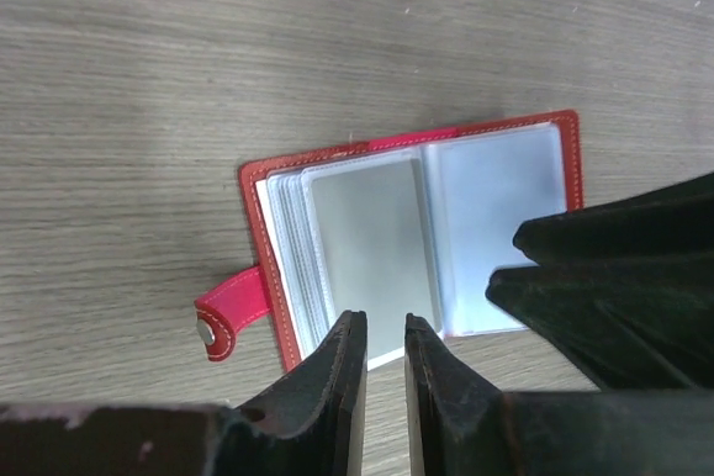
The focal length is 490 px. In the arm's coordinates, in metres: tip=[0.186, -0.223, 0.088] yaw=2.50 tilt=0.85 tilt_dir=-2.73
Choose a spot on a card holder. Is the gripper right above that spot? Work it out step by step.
Card holder: at (390, 227)
Where the gripper would land: (308, 288)
Gap right in the picture ~ 0.039 m
Gap up in the picture ~ 0.024 m
Picture right, in the arm's axes = (cos(yaw), sin(yaw)) = (cos(2.50), sin(2.50)) = (-0.801, 0.598)
Picture up, in the arm's axes = (-sin(yaw), cos(yaw)) = (-0.598, -0.801)
Move = gap right * picture right + gap up * picture up = 0.039 * (-0.801, 0.598) + 0.024 * (-0.598, -0.801) = (-0.046, 0.004) m
Goal = tip + move = (0.186, -0.223) + (-0.046, 0.004) = (0.140, -0.219) m
Length of the move = sqrt((-0.046)**2 + 0.004**2) = 0.046 m
Lined up (within 0.02 m)? 0.046 >= 0.02, so no
